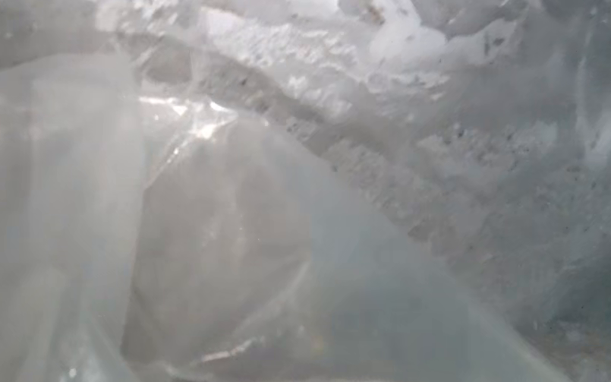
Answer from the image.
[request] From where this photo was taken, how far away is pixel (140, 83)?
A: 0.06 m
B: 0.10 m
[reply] B: 0.10 m
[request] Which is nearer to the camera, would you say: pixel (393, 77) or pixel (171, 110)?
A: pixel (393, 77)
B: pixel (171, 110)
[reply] B: pixel (171, 110)
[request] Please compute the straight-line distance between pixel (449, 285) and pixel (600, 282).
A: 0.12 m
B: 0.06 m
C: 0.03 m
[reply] B: 0.06 m
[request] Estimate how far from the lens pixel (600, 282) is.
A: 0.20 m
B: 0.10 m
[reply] A: 0.20 m
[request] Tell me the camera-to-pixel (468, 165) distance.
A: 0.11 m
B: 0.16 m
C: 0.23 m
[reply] B: 0.16 m
